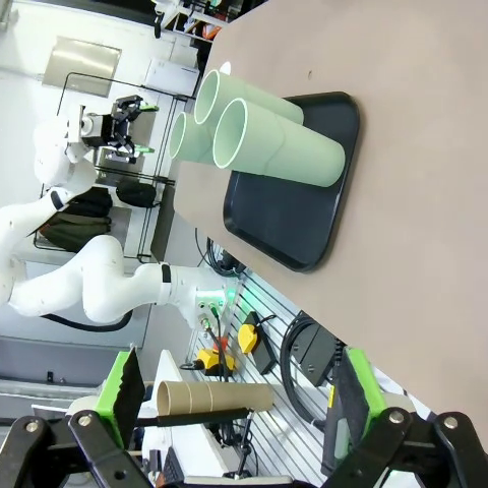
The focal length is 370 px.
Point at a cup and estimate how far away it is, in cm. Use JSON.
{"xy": [257, 141], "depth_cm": 39.6}
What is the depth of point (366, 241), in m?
0.42
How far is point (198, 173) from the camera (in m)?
0.97
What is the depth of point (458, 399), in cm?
28.1
